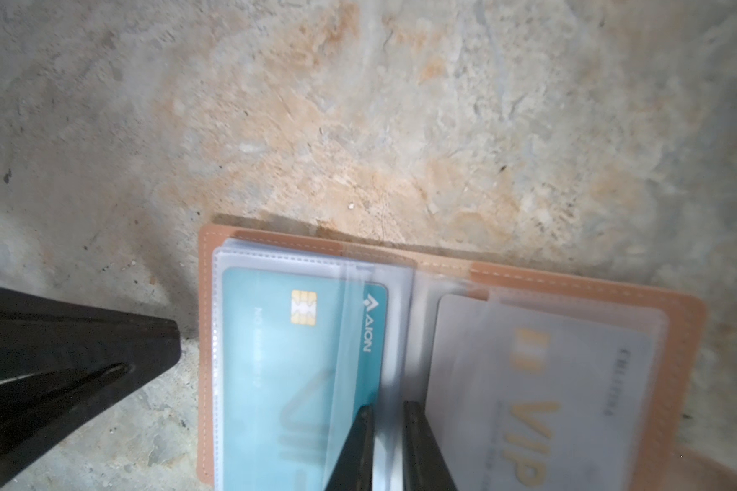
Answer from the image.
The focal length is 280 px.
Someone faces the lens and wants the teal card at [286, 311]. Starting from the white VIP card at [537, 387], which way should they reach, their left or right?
right
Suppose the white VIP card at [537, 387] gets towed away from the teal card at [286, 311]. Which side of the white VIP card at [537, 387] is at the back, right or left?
left
